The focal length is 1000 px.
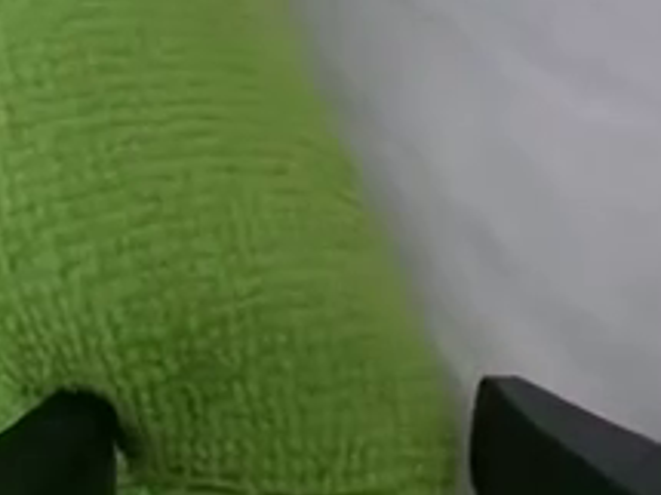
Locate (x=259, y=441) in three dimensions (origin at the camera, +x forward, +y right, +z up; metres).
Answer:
(0.107, -0.008, -0.021)

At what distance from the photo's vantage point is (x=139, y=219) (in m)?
0.10

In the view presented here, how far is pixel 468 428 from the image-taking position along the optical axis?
0.12 meters

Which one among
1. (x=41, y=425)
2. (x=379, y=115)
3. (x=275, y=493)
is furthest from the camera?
(x=379, y=115)

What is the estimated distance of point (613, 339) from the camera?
11.9cm

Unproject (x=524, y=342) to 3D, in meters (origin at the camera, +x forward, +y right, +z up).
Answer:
(0.122, 0.023, -0.011)

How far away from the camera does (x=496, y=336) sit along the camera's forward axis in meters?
0.12

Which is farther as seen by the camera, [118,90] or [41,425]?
[118,90]

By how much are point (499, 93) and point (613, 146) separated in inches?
0.63

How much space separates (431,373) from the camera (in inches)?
4.75

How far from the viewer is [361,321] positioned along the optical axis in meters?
0.11

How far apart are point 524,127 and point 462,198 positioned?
0.47 inches

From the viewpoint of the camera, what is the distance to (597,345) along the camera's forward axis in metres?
0.12

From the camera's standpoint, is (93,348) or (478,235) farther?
(478,235)

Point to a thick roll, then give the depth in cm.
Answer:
[78, 96], 10.8 cm

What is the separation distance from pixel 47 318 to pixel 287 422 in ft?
0.09

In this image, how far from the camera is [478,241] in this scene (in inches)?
5.01

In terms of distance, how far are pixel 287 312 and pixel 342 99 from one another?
0.136 feet
